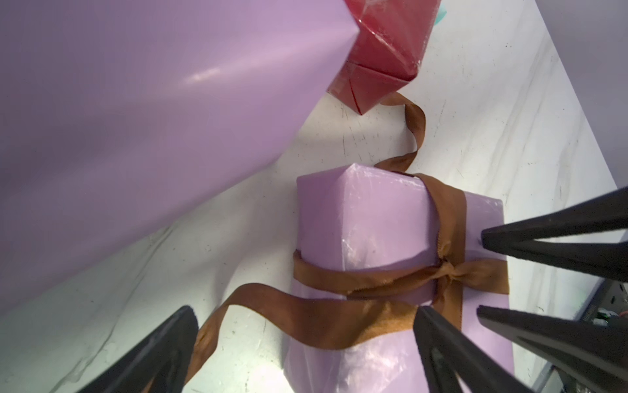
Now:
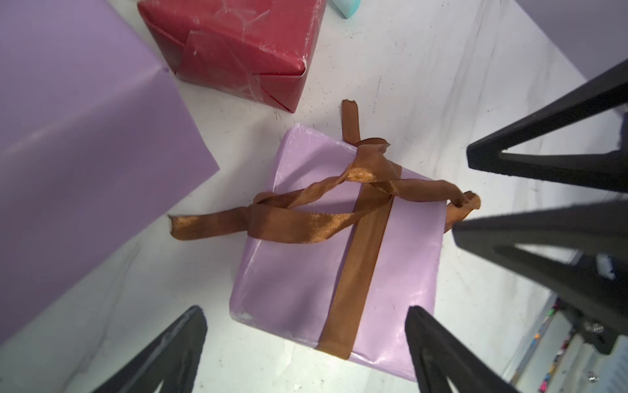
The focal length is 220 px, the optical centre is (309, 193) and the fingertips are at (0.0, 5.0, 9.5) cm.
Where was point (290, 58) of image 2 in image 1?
[404, 59]
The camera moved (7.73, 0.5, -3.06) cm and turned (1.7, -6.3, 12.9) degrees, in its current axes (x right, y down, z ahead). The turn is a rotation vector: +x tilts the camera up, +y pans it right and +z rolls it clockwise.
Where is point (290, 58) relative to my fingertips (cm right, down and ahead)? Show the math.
Match in image 1: (404, 59)
Lens distortion: small
With the camera's turn undone = (404, 59) rotated by (-1.7, 6.3, -12.9) degrees = (398, 41)
Disparity in x = 398 - 290 = 108 px
Pixels from centre = 398 - 309 = 89 px
Depth = (focal length × move right - pixels from centre × move ahead) / disparity = (220 × 7.73 - 89 × (-3.06)) / 108 = (1700.6 - (-272.34)) / 108 = 1972.94 / 108 = 18.3 cm
Right of the camera ≈ -1.5 cm
Down from the camera ≈ -10.5 cm
From the fingertips = (right, down, depth) - fingertips = (-1.5, -10.5, 18.3) - (0.0, 5.0, 9.5) = (-1.5, -15.5, 8.8) cm
Between the fingers? no
